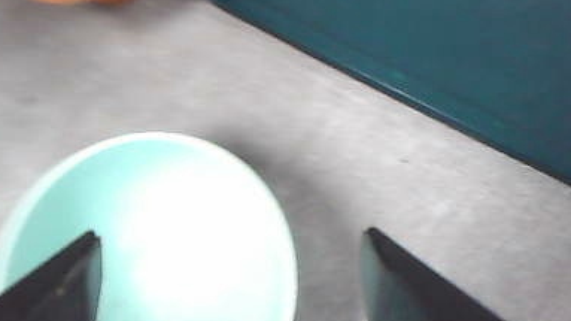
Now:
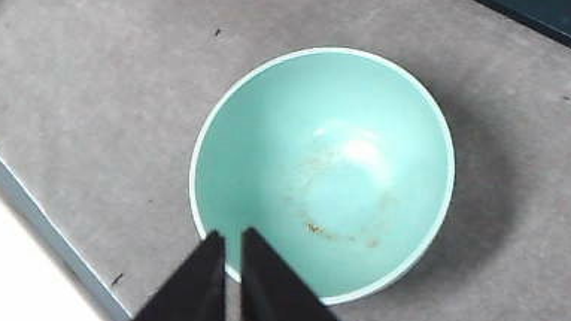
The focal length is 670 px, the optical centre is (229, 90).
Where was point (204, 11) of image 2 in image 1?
[12, 75]
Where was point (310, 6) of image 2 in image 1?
[133, 65]
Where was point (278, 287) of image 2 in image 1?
on the gripper
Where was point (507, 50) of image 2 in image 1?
[343, 109]
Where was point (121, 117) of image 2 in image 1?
out of view
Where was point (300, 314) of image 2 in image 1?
on the gripper
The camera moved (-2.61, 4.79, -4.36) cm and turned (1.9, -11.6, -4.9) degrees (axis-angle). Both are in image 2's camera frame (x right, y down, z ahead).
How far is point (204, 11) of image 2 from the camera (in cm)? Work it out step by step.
Same point in image 1: (12, 75)
Lens distortion: small
Without the rotation = (12, 75) rotated by (-1.9, 11.6, 4.9) degrees = (155, 85)
Disparity in y = 85 - 11 = 74 px
Pixels from centre = 85 - 90 = -5 px
Depth = (focal length · move down - pixels from centre · move ahead) / disparity = (670 · 4.79 - (-5) · (-4.36)) / 74 = (3209.3 - 21.8) / 74 = 3187.5 / 74 = 43.1 cm
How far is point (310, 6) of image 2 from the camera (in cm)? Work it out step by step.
Same point in image 1: (133, 65)
Lens distortion: small
Without the rotation = (133, 65) rotated by (-1.9, 11.6, 4.9) degrees = (271, 85)
Disparity in y = 85 - 6 = 79 px
Pixels from centre = 85 - 90 = -5 px
Depth = (focal length · move down - pixels from centre · move ahead) / disparity = (670 · 4.79 - (-5) · (-4.36)) / 79 = (3209.3 - 21.8) / 79 = 3187.5 / 79 = 40.3 cm
